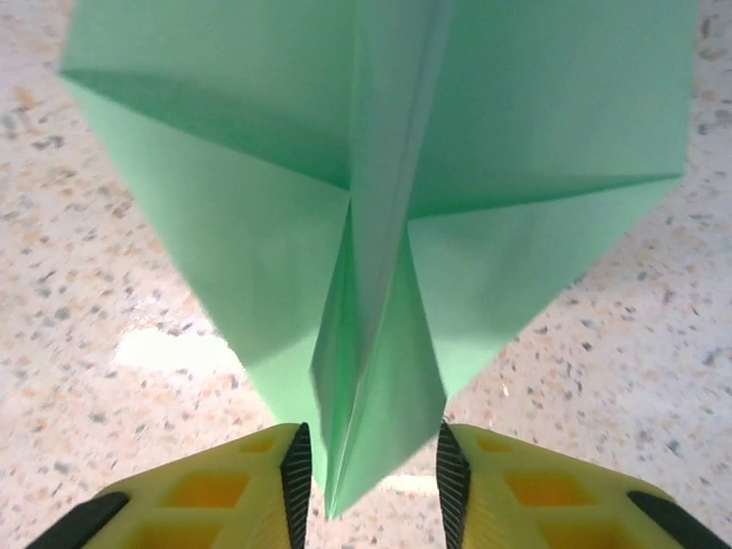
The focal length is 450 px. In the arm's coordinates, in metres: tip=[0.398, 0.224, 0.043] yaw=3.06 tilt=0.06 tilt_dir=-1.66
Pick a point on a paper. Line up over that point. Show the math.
Paper: at (374, 182)
Going straight down, the gripper lands at: (373, 402)
Gap right in the picture ≈ 0.001 m
Gap up in the picture ≈ 0.050 m
Picture right, in the arm's axes = (cos(yaw), sin(yaw)) = (cos(3.06), sin(3.06)) = (-0.997, 0.082)
Picture up, in the arm's axes = (-sin(yaw), cos(yaw)) = (-0.082, -0.997)
Move = gap right * picture right + gap up * picture up = 0.001 * (-0.997, 0.082) + 0.050 * (-0.082, -0.997) = (-0.005, -0.050) m
Target = tip + move = (0.398, 0.224) + (-0.005, -0.050) = (0.393, 0.174) m
Length of the move = sqrt((-0.005)^2 + (-0.050)^2) = 0.050 m
Lined up before the move (within 0.02 m)? 0.050 >= 0.02, so no
